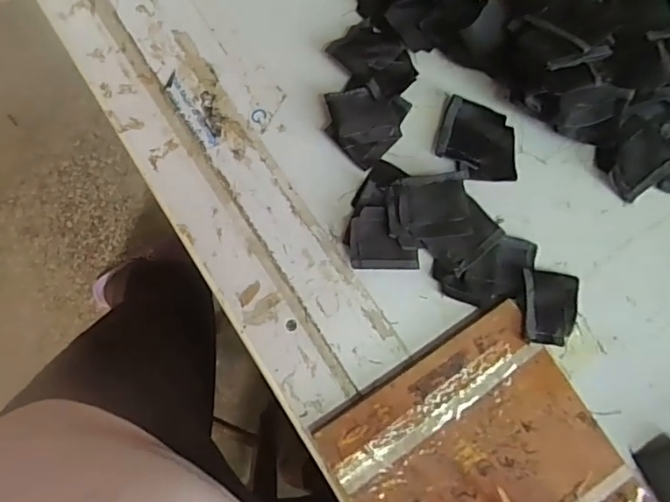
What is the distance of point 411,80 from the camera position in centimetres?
42.8

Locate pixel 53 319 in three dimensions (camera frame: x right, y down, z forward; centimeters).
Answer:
(-60.0, 14.4, 106.2)

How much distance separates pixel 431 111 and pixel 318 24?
0.121m

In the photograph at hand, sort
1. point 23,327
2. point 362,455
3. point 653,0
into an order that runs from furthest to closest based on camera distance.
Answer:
point 23,327 → point 653,0 → point 362,455

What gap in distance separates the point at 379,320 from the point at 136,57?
0.286 metres

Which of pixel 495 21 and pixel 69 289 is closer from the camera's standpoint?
pixel 495 21

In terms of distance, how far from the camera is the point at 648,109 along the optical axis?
0.454 metres

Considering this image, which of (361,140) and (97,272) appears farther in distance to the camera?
(97,272)

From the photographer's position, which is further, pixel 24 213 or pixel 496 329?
pixel 24 213

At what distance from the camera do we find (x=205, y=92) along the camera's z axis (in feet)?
1.332

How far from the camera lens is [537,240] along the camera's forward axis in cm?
44.8

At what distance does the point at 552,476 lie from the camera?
0.420 meters

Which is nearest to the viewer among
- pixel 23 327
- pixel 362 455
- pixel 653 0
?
pixel 362 455

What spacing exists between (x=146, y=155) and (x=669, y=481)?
1.456ft

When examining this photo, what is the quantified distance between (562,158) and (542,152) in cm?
1.6

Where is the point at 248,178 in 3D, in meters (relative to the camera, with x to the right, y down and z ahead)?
(-0.070, -0.059, 0.406)

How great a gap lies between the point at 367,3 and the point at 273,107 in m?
0.122

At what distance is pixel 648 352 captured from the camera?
0.454m

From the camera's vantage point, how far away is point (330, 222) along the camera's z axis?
417mm

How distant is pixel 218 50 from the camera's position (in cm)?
41.3

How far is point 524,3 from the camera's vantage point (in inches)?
16.57

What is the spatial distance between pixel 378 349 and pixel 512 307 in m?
0.105

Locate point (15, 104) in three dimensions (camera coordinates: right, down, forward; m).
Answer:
(-0.730, -0.333, 1.066)
